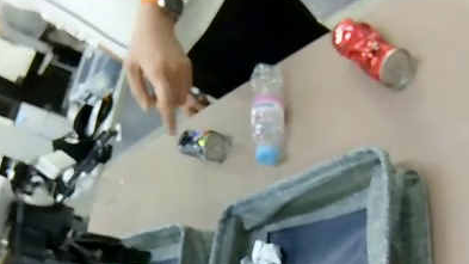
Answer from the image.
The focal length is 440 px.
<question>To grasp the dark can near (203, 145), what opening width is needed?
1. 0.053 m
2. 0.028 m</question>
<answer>1.</answer>
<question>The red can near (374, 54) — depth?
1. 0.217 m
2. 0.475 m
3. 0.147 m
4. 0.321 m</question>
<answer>2.</answer>
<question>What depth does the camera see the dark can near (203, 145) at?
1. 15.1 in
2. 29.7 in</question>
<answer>2.</answer>
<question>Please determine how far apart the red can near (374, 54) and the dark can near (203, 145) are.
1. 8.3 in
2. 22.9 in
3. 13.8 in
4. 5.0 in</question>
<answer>3.</answer>
